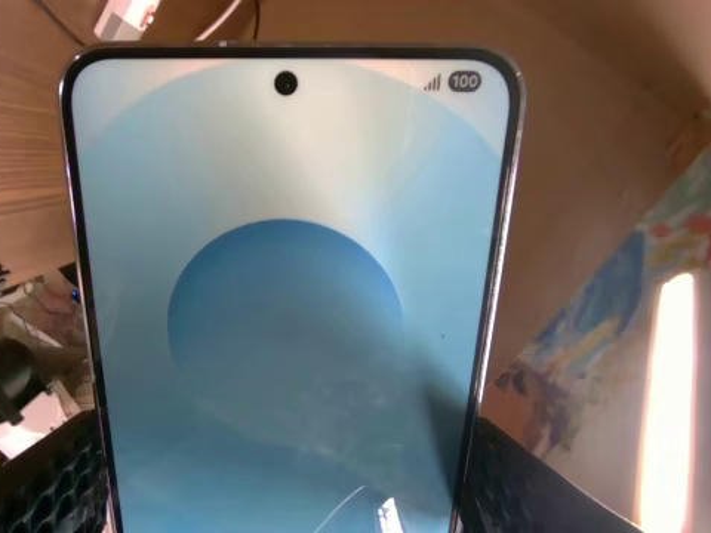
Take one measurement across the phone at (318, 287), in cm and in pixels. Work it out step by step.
Physical size: about 7.1 cm
Edges: (82, 287), (496, 287)
Apparent size = 496 - 82 = 414 px
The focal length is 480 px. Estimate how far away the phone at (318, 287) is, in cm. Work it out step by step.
Depth = focal length * physical size / apparent size = 480 * 7.1 / 414 = 8.2 cm
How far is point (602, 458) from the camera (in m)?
1.92
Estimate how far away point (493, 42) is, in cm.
80.7
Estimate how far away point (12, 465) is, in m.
0.07
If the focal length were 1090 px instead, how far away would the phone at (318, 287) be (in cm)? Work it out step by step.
Depth = focal length * physical size / apparent size = 1090 * 7.1 / 414 = 18.7 cm
